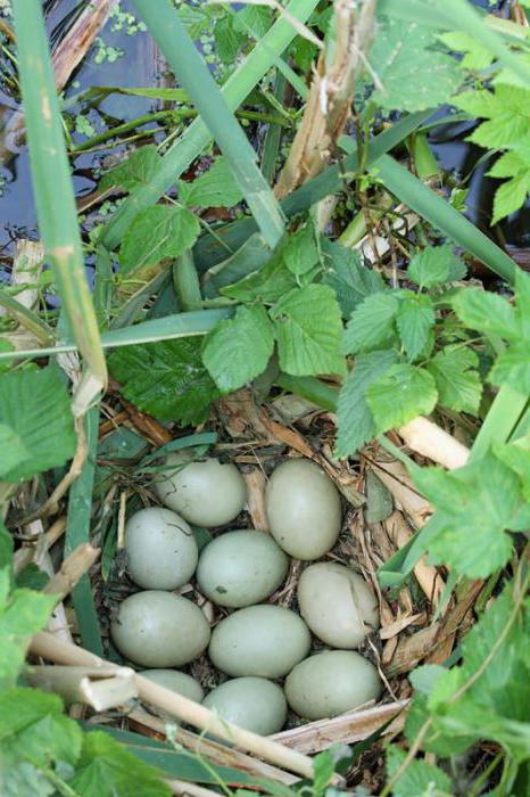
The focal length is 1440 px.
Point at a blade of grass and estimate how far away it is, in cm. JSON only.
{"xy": [81, 536], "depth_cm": 76.5}
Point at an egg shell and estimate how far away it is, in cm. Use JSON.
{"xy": [303, 509], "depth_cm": 82.6}
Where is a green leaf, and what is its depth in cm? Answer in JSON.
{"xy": [472, 515], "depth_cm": 64.4}
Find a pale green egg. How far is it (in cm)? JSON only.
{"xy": [259, 642], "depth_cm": 81.1}
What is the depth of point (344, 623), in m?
0.816
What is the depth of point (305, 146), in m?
0.726
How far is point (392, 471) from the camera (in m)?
0.826
